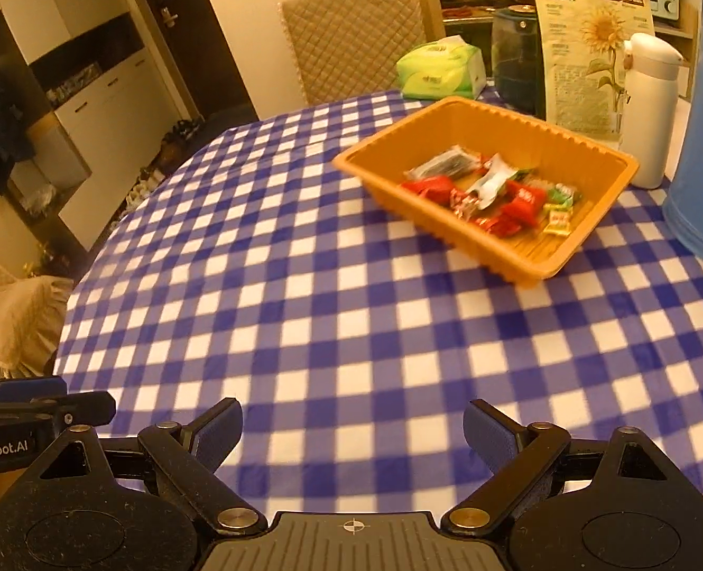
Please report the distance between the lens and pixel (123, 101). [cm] 223.8
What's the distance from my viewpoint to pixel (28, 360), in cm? 123.6
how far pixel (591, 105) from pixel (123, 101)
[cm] 284.8
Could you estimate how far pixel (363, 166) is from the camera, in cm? 44.4
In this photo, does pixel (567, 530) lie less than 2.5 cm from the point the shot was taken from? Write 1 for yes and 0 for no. 0
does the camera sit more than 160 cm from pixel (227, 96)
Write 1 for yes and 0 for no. 1
